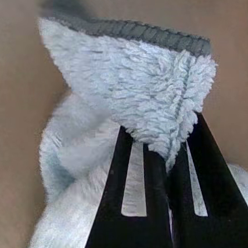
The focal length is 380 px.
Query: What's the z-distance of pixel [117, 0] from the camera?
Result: 9.0in
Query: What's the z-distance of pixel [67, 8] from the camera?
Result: 8.8in
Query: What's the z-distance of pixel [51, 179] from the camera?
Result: 9.0in
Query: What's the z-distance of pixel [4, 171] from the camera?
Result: 8.9in
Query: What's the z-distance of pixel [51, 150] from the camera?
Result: 8.9in
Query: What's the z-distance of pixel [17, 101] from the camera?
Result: 8.8in
